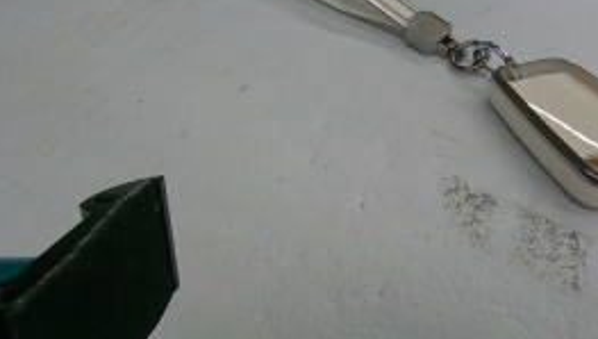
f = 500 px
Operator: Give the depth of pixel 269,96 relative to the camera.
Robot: 21.1 centimeters.
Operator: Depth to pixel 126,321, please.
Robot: 8.2 centimeters.
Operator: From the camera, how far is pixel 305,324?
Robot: 14.5 centimeters.
